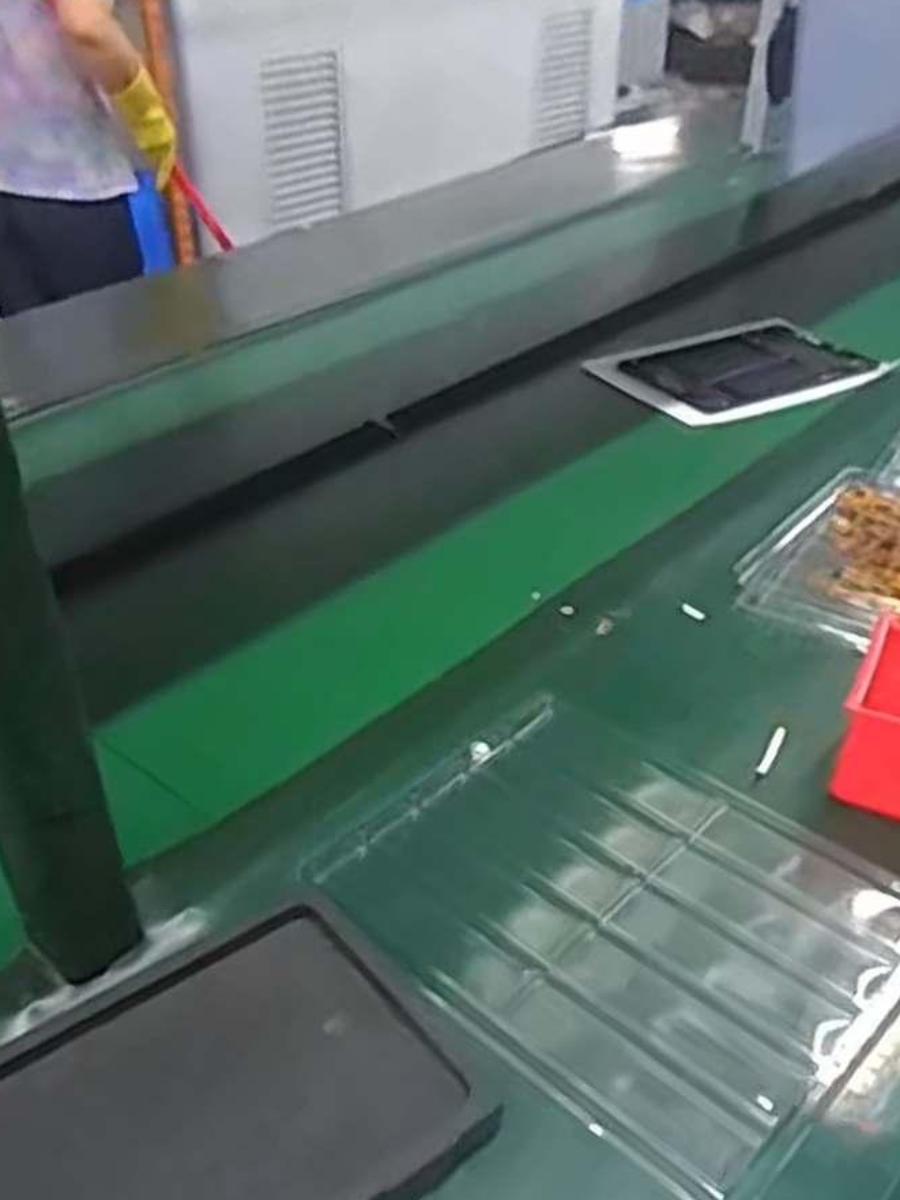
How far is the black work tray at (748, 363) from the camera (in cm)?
115.6
